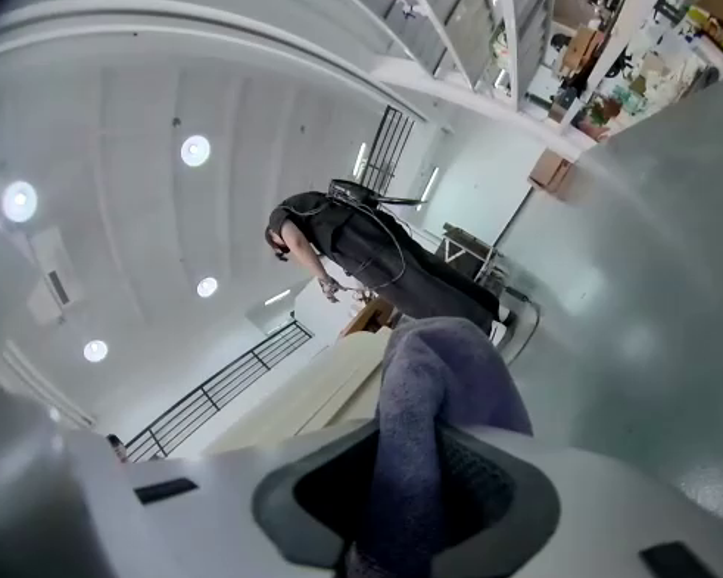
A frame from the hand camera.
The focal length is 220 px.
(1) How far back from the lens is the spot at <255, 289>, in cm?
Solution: Around 711.4 cm
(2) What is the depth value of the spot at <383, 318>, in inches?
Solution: Around 72.4 in
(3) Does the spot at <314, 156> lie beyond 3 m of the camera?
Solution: Yep
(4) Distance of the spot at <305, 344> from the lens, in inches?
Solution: Around 240.9 in
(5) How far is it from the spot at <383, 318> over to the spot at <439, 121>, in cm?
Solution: Around 439.5 cm
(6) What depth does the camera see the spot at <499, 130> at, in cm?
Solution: Around 384.5 cm
